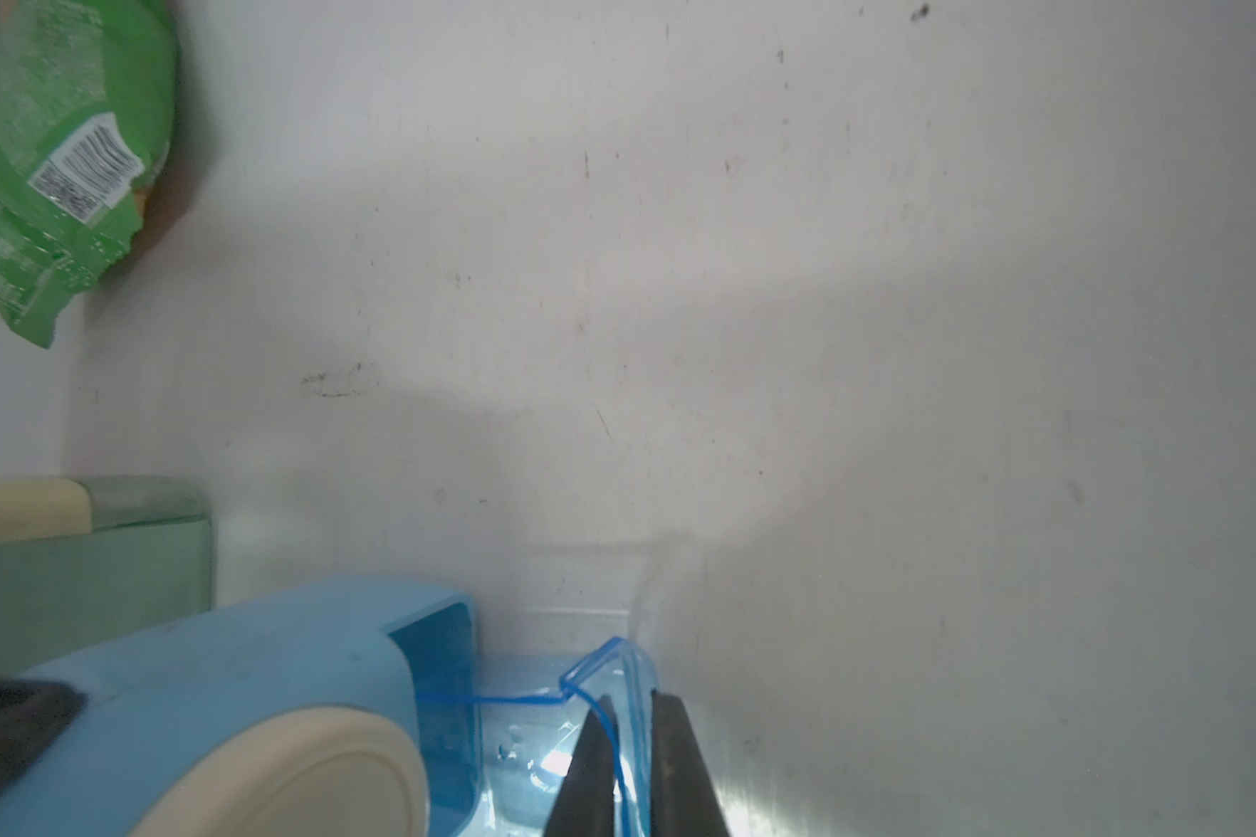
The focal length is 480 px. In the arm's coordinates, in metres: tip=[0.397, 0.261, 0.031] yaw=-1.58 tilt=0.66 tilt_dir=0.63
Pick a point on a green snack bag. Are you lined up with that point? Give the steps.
Green snack bag: pixel (67, 69)
Where the gripper would land if lowered vertically: (651, 683)
Gap right in the picture: about -0.190 m
Gap up in the picture: about 0.169 m
Picture right, in the arm's axes = (cos(yaw), sin(yaw)) = (cos(-1.58), sin(-1.58)) = (-0.009, -1.000)
Picture up, in the arm's axes = (-sin(yaw), cos(yaw)) = (1.000, -0.009)
Move = gap right * picture right + gap up * picture up = -0.190 * (-0.009, -1.000) + 0.169 * (1.000, -0.009) = (0.171, 0.188) m
Target = tip + move = (0.397, 0.261) + (0.171, 0.188) = (0.568, 0.449) m
Distance to move = sqrt(0.171^2 + 0.188^2) = 0.254 m
Lined up (within 0.02 m)? 0.254 >= 0.02, so no
